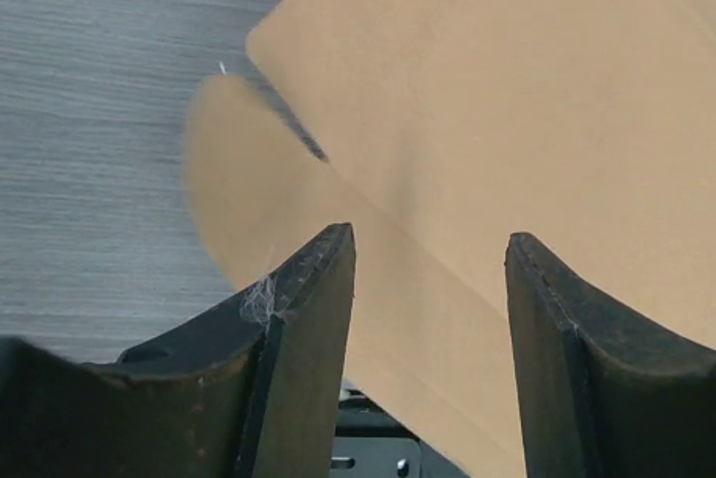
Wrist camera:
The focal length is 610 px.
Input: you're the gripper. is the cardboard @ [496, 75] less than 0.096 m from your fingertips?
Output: No.
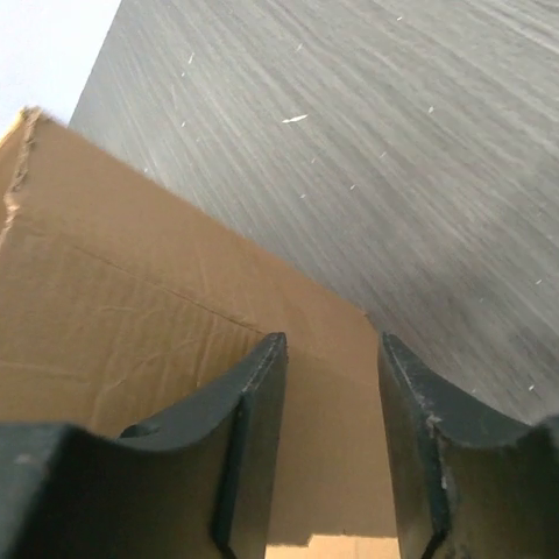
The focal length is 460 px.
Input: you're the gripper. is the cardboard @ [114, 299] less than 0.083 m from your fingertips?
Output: Yes.
